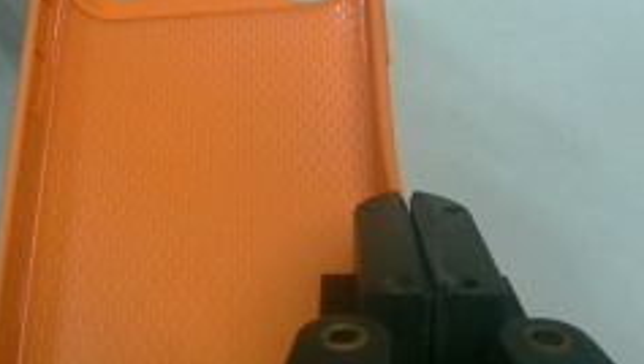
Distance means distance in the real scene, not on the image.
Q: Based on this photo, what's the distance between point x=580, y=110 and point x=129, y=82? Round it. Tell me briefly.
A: About 0.21 m, straight-line.
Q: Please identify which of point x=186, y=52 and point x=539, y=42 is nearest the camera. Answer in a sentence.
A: Point x=186, y=52 is closer to the camera.
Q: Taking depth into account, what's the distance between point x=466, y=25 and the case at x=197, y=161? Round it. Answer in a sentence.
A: That's roughly 0.22 m.
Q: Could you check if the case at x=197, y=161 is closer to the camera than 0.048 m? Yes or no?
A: no
